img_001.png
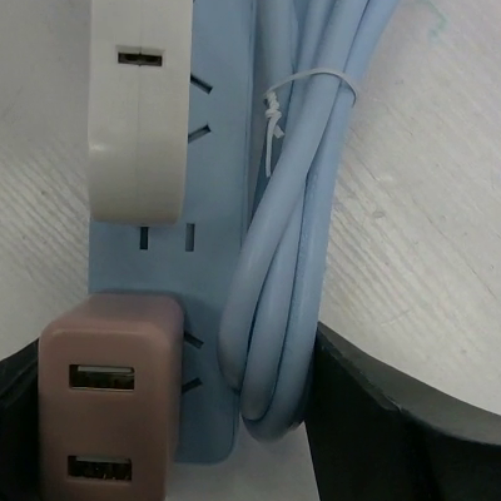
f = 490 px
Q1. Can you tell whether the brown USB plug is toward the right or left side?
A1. left

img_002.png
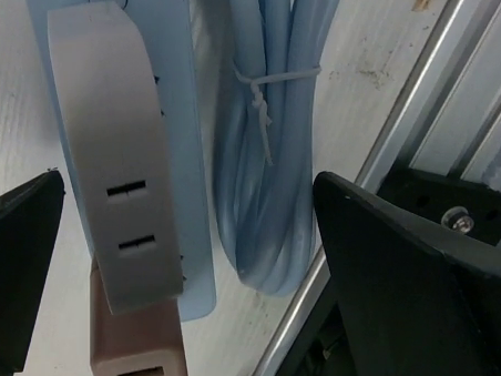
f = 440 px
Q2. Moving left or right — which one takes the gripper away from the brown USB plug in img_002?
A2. right

